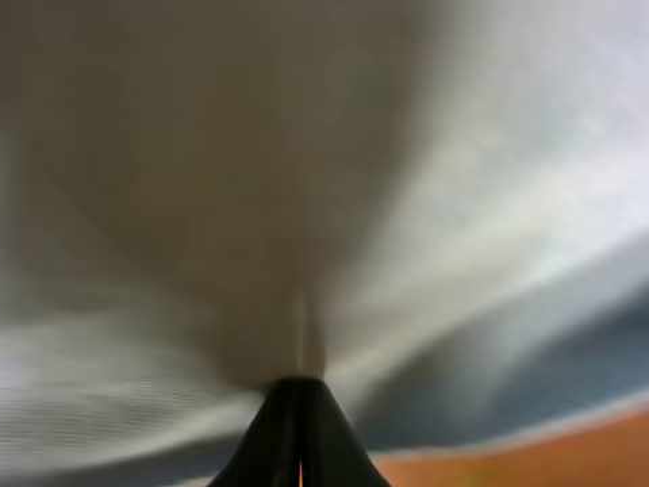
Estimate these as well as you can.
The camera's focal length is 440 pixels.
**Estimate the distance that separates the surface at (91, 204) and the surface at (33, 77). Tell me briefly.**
Around 0.021 m.

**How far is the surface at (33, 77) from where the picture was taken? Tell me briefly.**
The depth is 0.059 m.

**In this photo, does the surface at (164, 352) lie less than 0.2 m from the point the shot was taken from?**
yes

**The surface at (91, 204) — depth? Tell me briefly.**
0.070 m or so.

